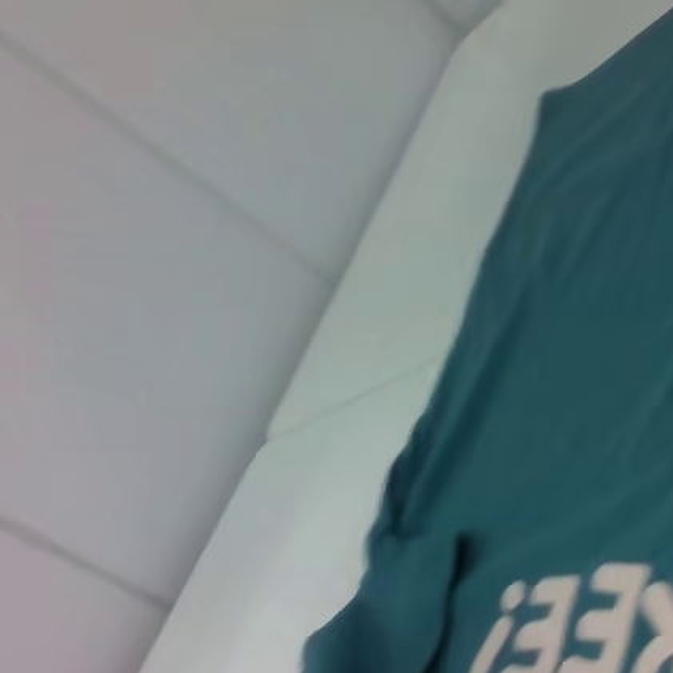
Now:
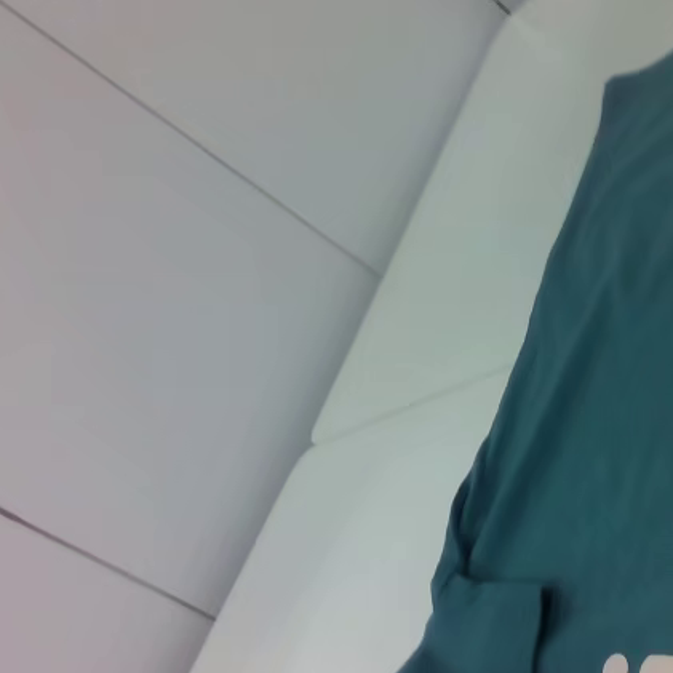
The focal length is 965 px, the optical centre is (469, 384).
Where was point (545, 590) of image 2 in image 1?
[461, 539]
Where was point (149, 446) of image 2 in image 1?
[116, 441]
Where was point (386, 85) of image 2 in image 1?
[346, 105]
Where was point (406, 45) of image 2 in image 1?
[366, 68]
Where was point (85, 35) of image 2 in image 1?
[59, 55]
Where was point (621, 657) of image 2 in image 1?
[518, 585]
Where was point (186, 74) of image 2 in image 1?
[155, 92]
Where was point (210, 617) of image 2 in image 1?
[167, 604]
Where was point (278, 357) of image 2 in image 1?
[241, 358]
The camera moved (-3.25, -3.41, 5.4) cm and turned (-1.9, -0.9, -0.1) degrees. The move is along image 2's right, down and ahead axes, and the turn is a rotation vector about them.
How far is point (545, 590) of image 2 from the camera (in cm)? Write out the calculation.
Match in image 1: (461, 539)
Lens distortion: small
With the camera's turn undone = (461, 539) rotated by (1.9, 0.9, 0.1) degrees = (476, 506)
Shift in y = 506 - 590 = -84 px
Pixels from centre = 506 - 384 = 122 px
Depth = (focal length * move down - pixels from centre * move ahead) / shift = (965 * (-3.41) - 122 * 5.4) / (-84) = (-3290.65 - 658.8) / (-84) = -3949.45 / (-84) = 47.0 cm
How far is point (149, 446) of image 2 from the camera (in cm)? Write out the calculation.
Match in image 1: (116, 441)
Lens distortion: small
With the camera's turn undone = (116, 441) rotated by (1.9, 0.9, 0.1) degrees = (133, 408)
Shift in y = 408 - 446 = -38 px
Pixels from centre = 408 - 384 = 24 px
Depth = (focal length * move down - pixels from centre * move ahead) / shift = (965 * (-3.41) - 24 * 5.4) / (-38) = (-3290.65 - 129.6) / (-38) = -3420.25 / (-38) = 90.0 cm
